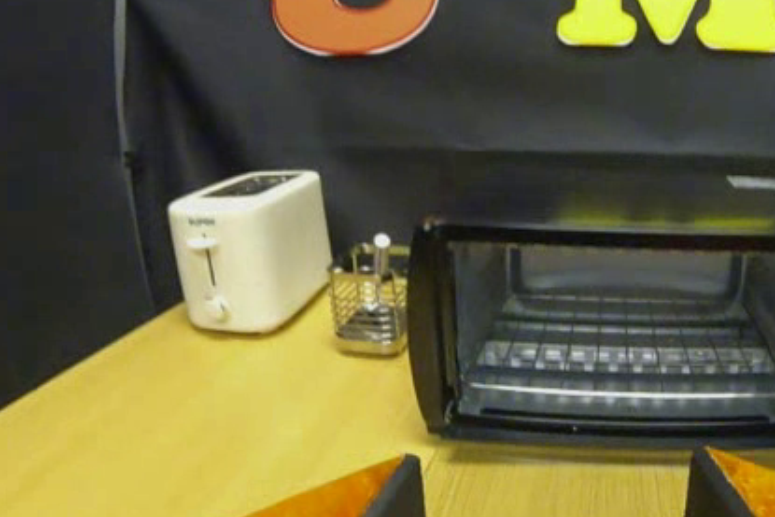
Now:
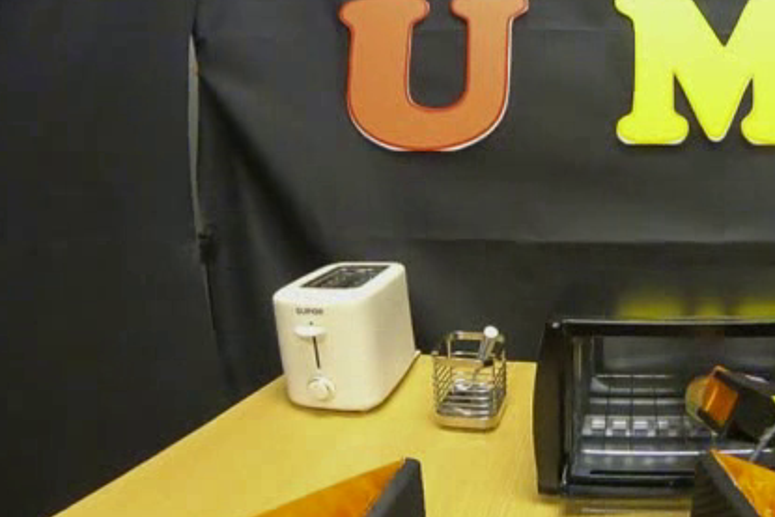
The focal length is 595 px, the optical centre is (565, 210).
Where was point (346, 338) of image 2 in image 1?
[240, 251]
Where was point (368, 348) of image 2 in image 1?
[265, 262]
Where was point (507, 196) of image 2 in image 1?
[437, 102]
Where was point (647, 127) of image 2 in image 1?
[590, 27]
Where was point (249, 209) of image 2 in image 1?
[175, 125]
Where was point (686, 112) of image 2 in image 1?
[635, 12]
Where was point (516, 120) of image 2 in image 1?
[447, 19]
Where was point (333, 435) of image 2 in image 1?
[229, 361]
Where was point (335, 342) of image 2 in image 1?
[228, 255]
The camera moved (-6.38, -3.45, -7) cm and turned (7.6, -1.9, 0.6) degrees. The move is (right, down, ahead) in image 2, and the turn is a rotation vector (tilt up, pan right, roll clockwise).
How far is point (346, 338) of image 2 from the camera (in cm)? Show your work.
Match in image 1: (240, 251)
Lens distortion: too large to triangulate
Depth by eye: about 58.0 cm
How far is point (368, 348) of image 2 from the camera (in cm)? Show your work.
Match in image 1: (265, 262)
Lens distortion: too large to triangulate
Depth by eye: about 59.7 cm
